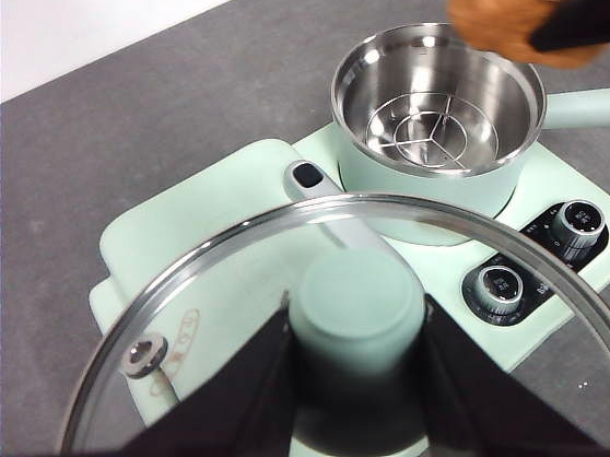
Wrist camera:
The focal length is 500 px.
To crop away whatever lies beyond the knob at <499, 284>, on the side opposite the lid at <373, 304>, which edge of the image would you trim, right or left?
right

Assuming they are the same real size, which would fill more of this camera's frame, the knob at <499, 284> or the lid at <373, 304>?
the lid

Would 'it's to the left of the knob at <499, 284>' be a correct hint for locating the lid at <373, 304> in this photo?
yes

